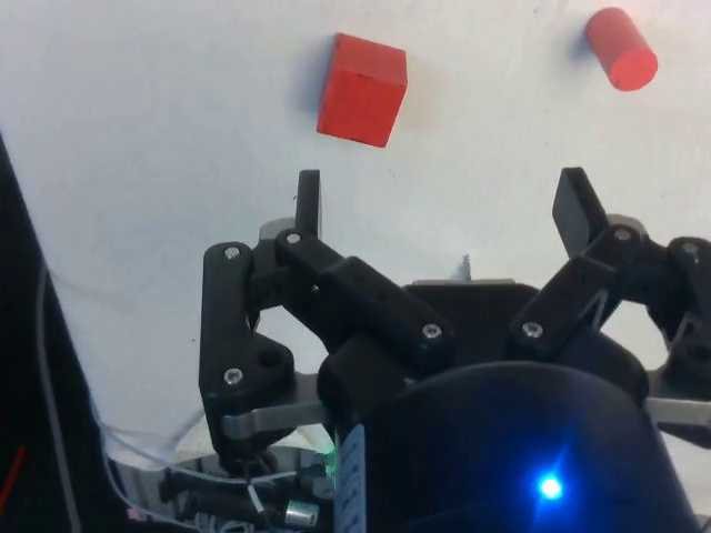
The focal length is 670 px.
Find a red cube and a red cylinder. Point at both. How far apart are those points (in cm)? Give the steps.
Red cube: pixel (367, 82), depth ≈ 42.8 cm
Red cylinder: pixel (626, 56), depth ≈ 40.7 cm
Gap across the image ≈ 15.5 cm
Depth gap = 42.8 − 40.7 = 2.1 cm
Distance = √(gap across the image² + depth gap²) = √(15.5² + 2.1²) = 15.6 cm
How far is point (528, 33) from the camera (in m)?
0.46
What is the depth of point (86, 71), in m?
0.48
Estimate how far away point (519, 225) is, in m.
0.57
